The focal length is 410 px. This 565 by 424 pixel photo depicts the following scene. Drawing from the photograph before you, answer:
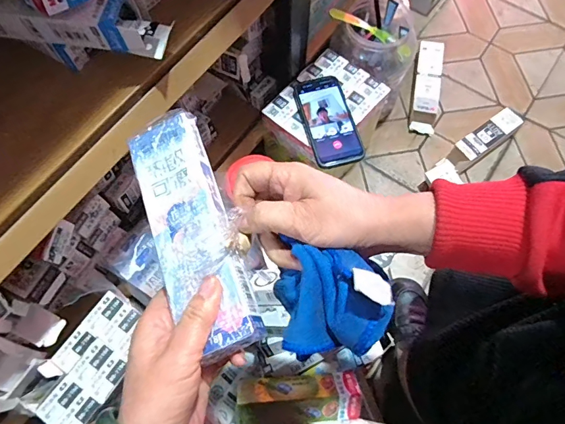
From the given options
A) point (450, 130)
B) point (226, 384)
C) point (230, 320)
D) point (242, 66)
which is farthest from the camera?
point (450, 130)

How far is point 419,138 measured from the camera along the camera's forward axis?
0.869 metres

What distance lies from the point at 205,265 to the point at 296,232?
70mm

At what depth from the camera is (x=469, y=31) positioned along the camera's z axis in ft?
3.224

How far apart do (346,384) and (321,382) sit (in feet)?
0.119

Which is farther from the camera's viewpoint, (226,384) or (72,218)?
(226,384)

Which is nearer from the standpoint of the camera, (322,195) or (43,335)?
(322,195)

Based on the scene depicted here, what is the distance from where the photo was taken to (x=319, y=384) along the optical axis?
599mm

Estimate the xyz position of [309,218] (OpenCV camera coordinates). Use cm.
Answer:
(1.9, 0.5, 29.1)

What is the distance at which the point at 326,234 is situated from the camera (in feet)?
0.957

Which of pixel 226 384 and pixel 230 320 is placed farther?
pixel 226 384

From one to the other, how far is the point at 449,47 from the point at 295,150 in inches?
20.77

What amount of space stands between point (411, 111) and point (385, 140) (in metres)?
0.084

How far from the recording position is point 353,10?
0.782 metres

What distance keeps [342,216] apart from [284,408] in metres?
0.413

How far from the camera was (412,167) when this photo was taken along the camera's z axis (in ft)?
2.756

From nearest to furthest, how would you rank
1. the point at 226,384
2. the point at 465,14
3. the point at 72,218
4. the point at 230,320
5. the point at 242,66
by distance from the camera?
the point at 230,320 < the point at 72,218 < the point at 242,66 < the point at 226,384 < the point at 465,14

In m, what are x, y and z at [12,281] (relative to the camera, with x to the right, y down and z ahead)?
(-0.320, 0.082, 0.490)

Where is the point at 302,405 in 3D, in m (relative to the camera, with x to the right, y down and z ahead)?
(0.029, 0.275, 0.589)

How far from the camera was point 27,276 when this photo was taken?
1.649 feet

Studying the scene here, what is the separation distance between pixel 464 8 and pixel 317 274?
38.66 inches

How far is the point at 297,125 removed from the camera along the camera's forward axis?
2.211ft

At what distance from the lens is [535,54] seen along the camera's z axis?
37.29 inches
